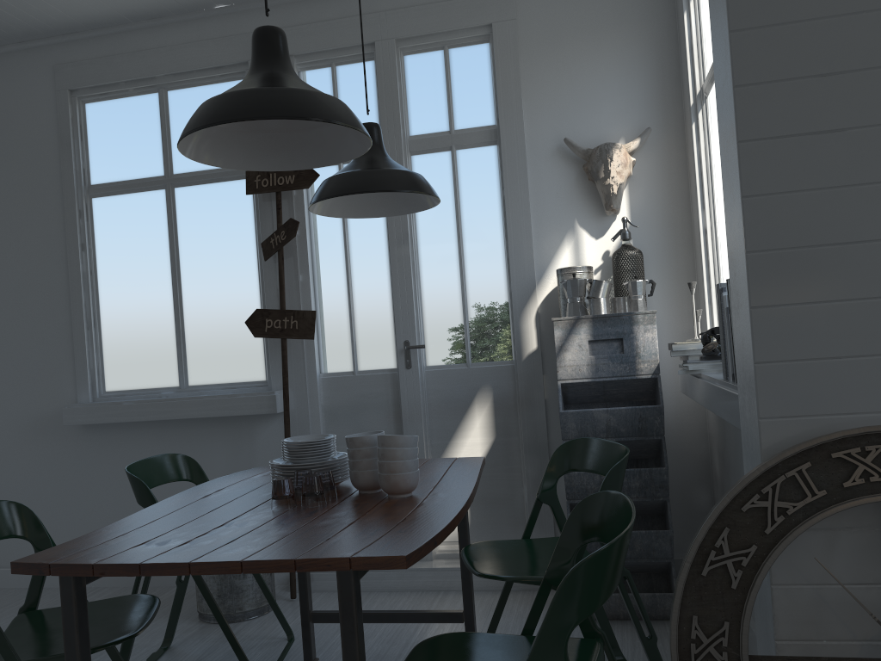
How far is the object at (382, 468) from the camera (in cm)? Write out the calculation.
Endpoints: (349, 465), (419, 465)
Physical size ≈ 24.6 cm
Size in pixels = 419 − 349 = 70 px
Focal length ≈ 760 px
Distance from the camera = focal length × physical size ÷ size in pixels = 760 × 24.6 ÷ 70 = 267.1 cm
